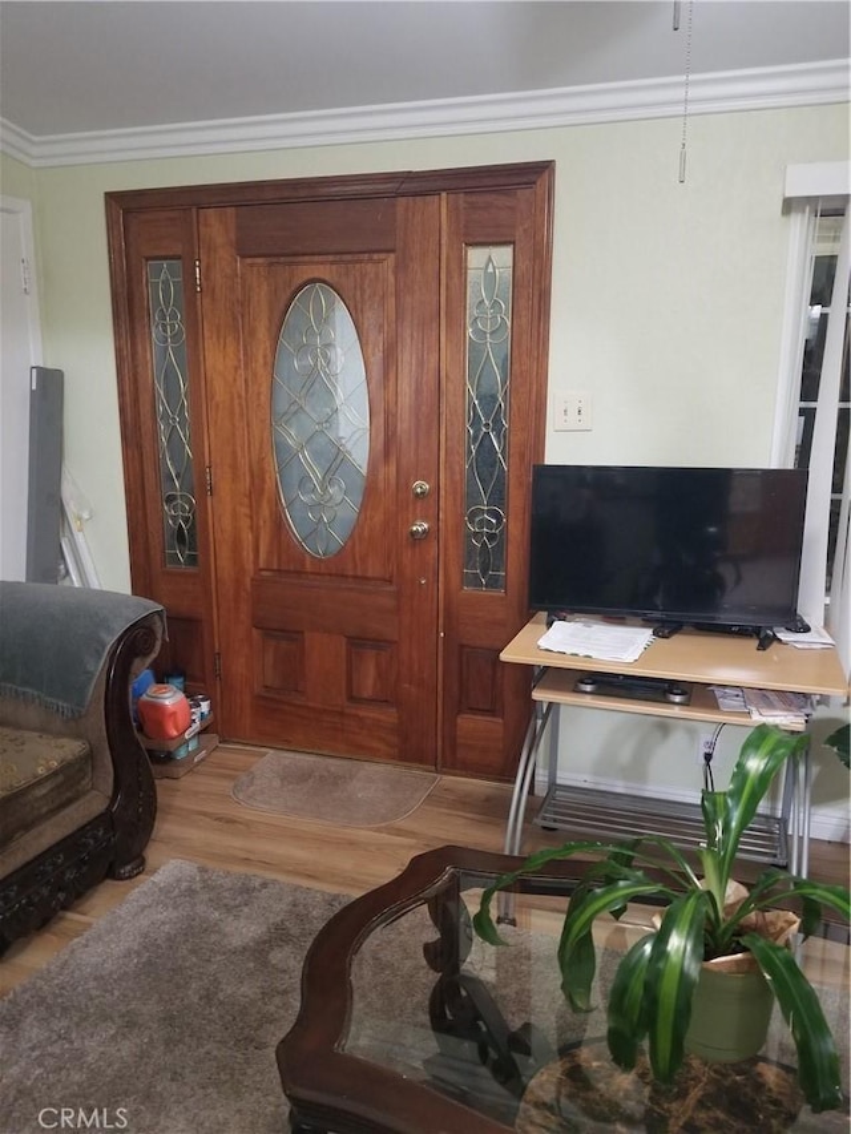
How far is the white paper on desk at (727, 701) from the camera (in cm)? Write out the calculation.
Edge pixels: (711, 688), (748, 711)
True span ≈ 11.4 cm
Span in the image = √((748 - 711)² + (711 - 688)²) = 44 px
Focal length ≈ 800 px
Distance = focal length × true span / span in the image = 800 × 11.4 / 44 = 207.3 cm
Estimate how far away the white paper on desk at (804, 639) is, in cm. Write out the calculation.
Edge pixels: (776, 638), (831, 638)
True span ≈ 15.4 cm
Span in the image = 831 - 776 = 55 px
Distance = focal length × true span / span in the image = 800 × 15.4 / 55 = 224.0 cm
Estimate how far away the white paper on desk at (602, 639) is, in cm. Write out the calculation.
Edge pixels: (542, 635), (647, 647)
True span ≈ 29.2 cm
Span in the image = √((647 - 542)² + (647 - 635)²) = 106 px
Distance = focal length × true span / span in the image = 800 × 29.2 / 106 = 220.4 cm
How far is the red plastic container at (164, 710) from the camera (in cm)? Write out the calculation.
Edge pixels: (164, 683), (164, 743)
True span ≈ 22.0 cm
Span in the image = 743 - 683 = 60 px
Distance = focal length × true span / span in the image = 800 × 22.0 / 60 = 293.3 cm
